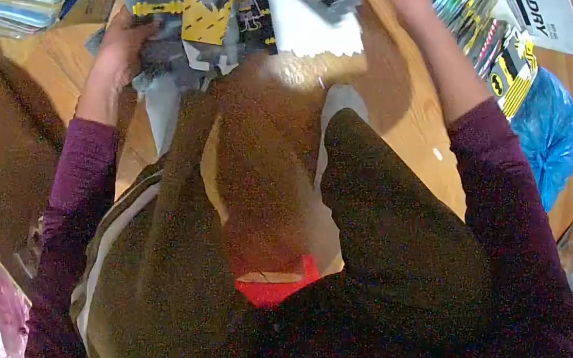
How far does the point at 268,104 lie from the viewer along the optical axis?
544 mm

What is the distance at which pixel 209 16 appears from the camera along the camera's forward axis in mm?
399

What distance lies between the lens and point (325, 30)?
1.605ft

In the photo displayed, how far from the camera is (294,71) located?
0.519 metres

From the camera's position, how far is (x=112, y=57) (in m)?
0.313

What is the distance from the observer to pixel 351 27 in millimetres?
499

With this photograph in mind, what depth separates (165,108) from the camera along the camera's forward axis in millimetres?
487

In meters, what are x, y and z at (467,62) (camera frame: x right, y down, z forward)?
(0.207, -0.125, 0.295)

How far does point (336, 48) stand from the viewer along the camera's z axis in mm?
510

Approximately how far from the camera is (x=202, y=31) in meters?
0.402
